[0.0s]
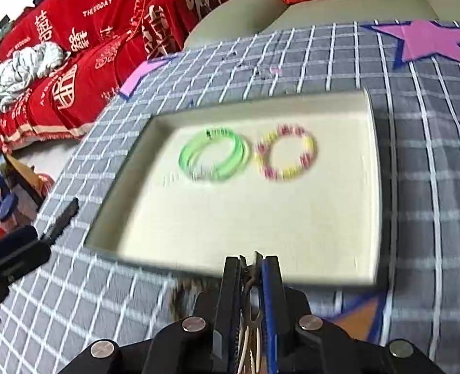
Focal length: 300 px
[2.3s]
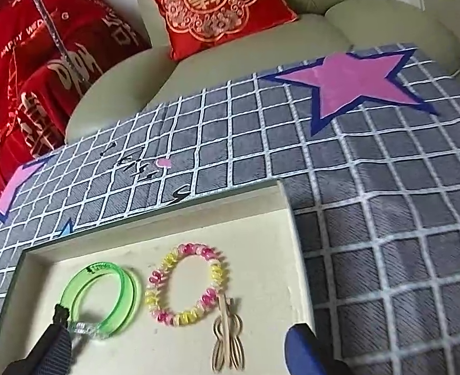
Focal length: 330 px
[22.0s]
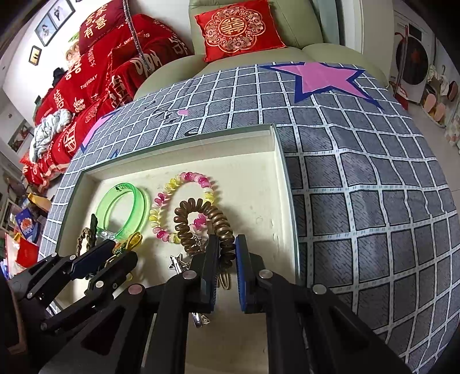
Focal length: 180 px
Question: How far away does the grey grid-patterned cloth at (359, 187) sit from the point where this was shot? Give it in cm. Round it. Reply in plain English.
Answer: 13 cm.

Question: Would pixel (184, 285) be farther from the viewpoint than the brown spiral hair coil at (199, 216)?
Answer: no

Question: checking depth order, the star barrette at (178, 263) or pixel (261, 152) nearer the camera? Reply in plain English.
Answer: The star barrette at (178, 263), by the look of it.

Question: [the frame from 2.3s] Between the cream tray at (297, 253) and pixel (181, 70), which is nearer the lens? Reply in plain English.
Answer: The cream tray at (297, 253) is nearer the lens.

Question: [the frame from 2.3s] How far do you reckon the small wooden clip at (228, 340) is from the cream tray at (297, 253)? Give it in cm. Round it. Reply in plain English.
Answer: Roughly 8 cm in a straight line.

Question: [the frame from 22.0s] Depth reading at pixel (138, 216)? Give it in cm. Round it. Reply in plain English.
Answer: Roughly 17 cm.

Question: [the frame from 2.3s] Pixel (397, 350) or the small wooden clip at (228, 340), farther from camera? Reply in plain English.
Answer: That's the small wooden clip at (228, 340).

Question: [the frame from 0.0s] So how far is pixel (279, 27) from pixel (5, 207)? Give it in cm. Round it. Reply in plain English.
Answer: I'd say 95 cm.

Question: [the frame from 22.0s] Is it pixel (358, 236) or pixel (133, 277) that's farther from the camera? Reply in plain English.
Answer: It would be pixel (133, 277).

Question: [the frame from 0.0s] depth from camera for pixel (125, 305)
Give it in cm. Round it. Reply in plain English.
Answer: It's 27 cm away.

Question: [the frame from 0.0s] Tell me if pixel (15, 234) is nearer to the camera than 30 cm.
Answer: yes

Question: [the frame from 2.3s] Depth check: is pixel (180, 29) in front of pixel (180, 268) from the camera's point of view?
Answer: no

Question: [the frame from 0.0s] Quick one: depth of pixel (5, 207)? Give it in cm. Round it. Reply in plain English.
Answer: Maybe 67 cm.

